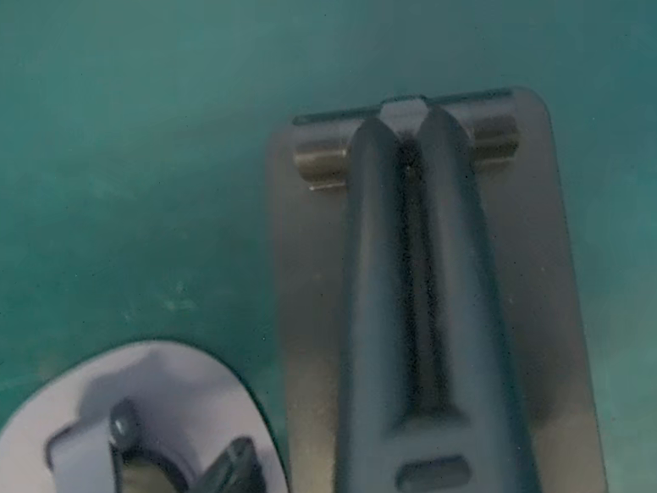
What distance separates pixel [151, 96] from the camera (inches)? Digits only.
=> 7
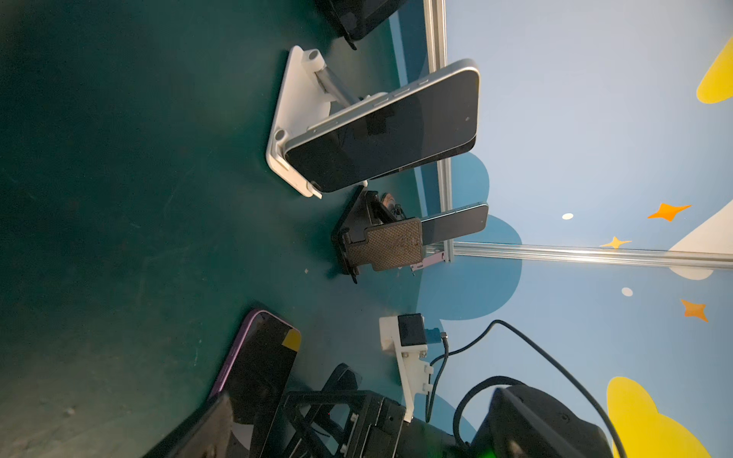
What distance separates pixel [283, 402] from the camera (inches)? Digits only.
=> 9
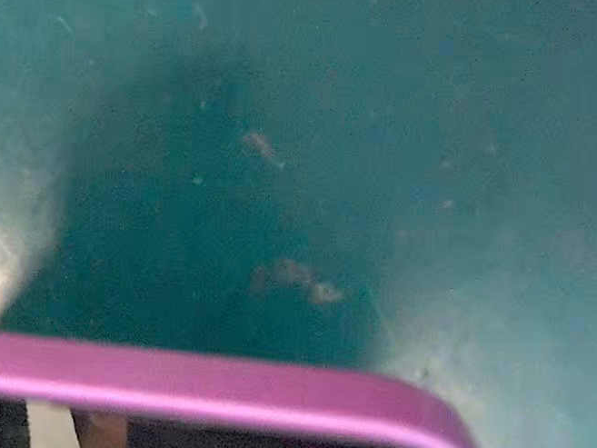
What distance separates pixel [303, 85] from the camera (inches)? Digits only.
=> 4
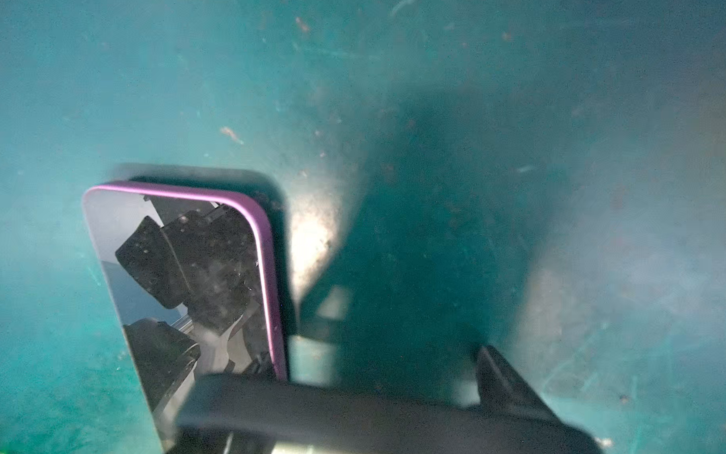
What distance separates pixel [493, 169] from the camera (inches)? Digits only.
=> 3
